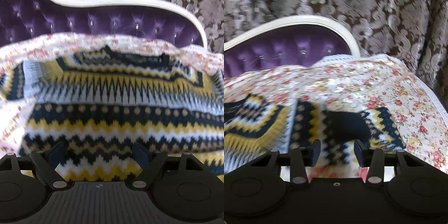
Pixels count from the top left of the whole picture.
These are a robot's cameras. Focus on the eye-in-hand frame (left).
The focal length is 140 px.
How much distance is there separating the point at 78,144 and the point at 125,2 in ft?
1.874

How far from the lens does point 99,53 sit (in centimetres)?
32.0

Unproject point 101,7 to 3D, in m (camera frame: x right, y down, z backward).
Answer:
(-0.030, -0.433, -0.433)

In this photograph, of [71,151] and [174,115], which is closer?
[71,151]

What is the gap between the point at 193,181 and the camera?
5.7 centimetres

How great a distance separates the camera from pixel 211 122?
0.196 meters

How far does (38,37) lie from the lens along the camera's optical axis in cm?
42.9

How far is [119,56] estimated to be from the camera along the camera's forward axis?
31.9cm

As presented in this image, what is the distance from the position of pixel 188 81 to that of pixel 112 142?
0.238 meters

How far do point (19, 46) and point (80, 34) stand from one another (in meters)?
0.237

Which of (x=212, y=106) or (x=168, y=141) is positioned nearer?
(x=168, y=141)

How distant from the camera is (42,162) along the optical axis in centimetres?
7.7

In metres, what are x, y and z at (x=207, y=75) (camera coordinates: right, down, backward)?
(0.295, -0.110, -0.325)

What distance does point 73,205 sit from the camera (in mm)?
45

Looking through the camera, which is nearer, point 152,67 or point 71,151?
point 71,151

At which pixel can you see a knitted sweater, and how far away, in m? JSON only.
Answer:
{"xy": [118, 120], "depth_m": 0.182}

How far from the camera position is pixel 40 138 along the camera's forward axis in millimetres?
146

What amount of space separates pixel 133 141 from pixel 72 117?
0.085m
